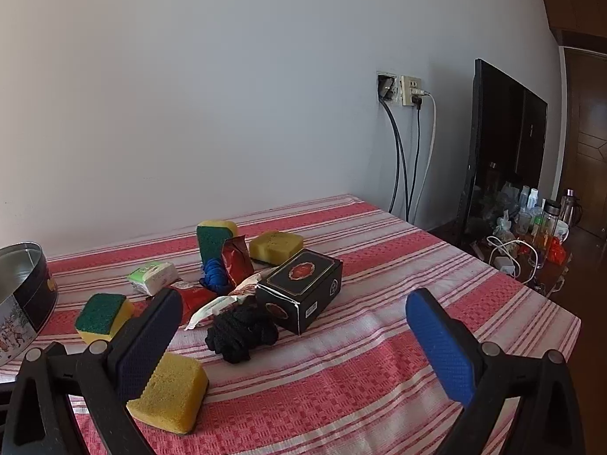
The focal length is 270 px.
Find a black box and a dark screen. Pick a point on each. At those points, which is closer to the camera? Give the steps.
Black box: pixel (301, 294), depth ≈ 26.4 cm
Dark screen: pixel (506, 151), depth ≈ 67.3 cm
Comparison: 26.4 < 67.3
Closer to the camera: black box
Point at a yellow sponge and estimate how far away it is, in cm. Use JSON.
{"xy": [172, 392], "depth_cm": 16.5}
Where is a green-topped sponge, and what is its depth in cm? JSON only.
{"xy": [103, 315], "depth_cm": 23.9}
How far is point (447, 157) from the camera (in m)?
0.826
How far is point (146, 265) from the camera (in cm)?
33.6
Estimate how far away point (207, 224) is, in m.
0.368
